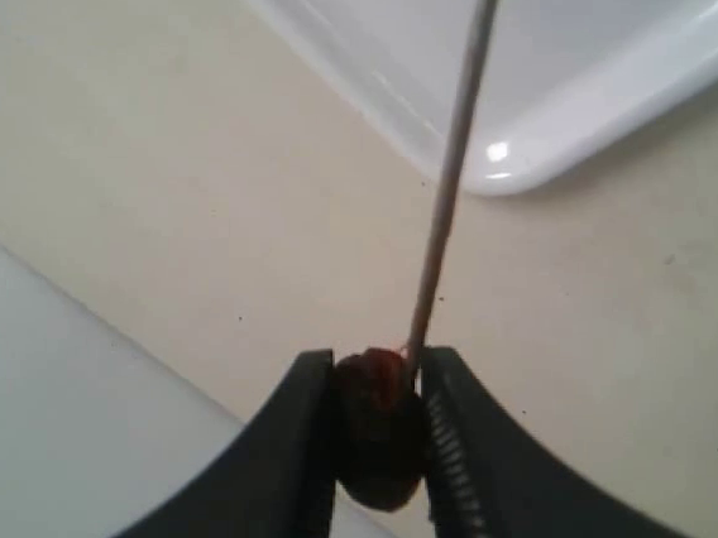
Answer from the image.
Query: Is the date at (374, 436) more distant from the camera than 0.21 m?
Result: nope
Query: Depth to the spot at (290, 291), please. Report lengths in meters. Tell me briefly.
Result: 0.285 m from the camera.
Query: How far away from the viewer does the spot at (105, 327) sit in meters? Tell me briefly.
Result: It's 0.379 m away.
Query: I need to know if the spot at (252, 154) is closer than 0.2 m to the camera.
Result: nope
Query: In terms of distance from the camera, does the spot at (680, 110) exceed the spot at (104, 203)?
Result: nope
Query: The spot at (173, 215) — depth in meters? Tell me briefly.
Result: Estimated at 0.285 m.
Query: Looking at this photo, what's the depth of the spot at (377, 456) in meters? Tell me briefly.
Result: About 0.116 m from the camera.
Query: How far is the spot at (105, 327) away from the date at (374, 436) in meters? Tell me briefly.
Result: I'd say 0.305 m.
